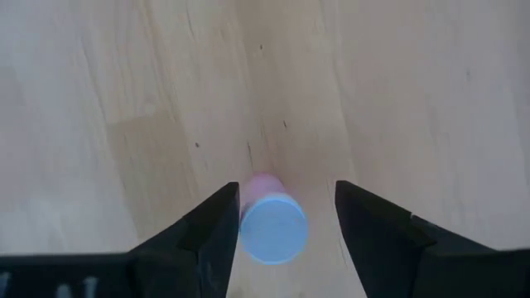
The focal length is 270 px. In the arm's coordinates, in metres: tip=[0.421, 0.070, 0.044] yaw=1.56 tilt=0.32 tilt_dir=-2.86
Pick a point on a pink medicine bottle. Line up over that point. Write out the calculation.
Pink medicine bottle: pixel (272, 223)
Going straight down, the gripper lands at: (290, 190)
Error right in the picture ≈ -0.007 m
Error up in the picture ≈ -0.011 m
Picture right, in the arm's axes = (cos(yaw), sin(yaw)) = (cos(1.56), sin(1.56)) = (0.011, 1.000)
Picture up, in the arm's axes = (-sin(yaw), cos(yaw)) = (-1.000, 0.011)
Move = error right × picture right + error up × picture up = -0.007 × (0.011, 1.000) + (-0.011) × (-1.000, 0.011) = (0.011, -0.007) m
Goal = tip + move = (0.421, 0.070) + (0.011, -0.007) = (0.432, 0.063) m
Distance to move = √(0.011² + (-0.007)²) = 0.013 m
Lined up before the move (within 0.02 m)? 0.013 < 0.02, so yes
